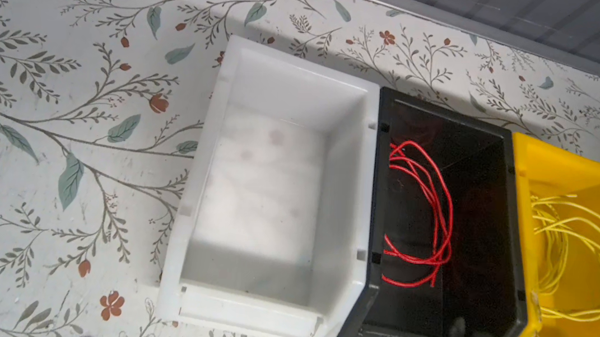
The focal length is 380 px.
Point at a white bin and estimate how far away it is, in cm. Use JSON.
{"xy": [264, 271], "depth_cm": 29.5}
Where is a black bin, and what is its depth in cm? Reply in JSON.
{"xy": [473, 171], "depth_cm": 33.2}
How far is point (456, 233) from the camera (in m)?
0.332
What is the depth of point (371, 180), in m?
0.262
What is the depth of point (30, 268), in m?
0.257
